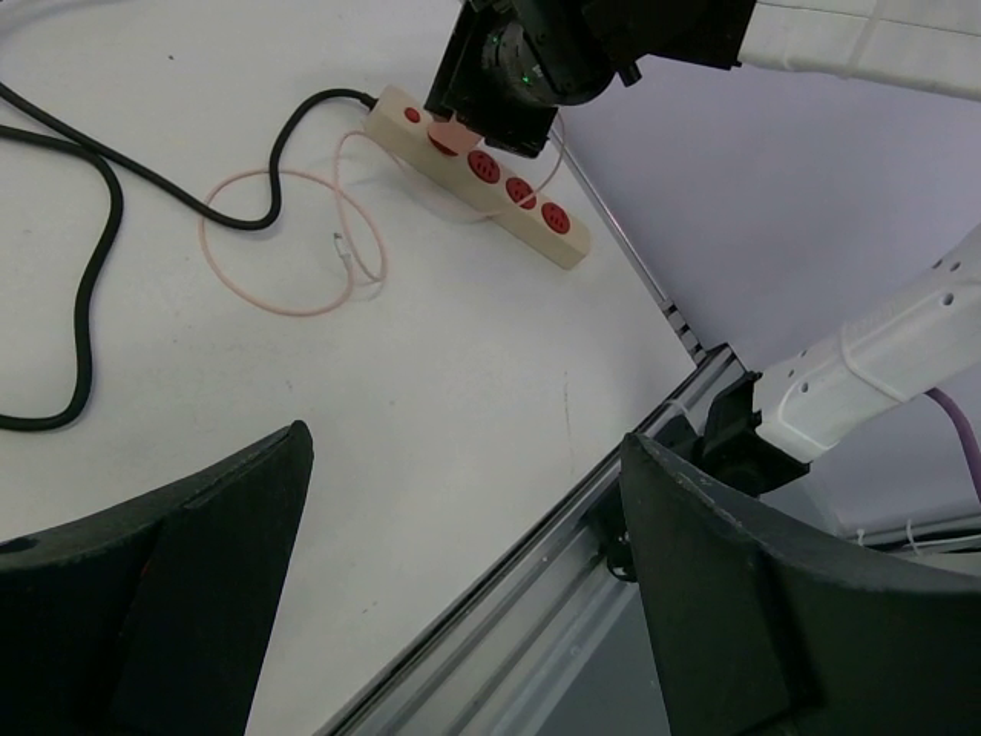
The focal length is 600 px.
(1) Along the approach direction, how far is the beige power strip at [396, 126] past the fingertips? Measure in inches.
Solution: About 16.3 in
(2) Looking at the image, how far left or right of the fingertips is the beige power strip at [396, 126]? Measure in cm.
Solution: Left by 8.0 cm
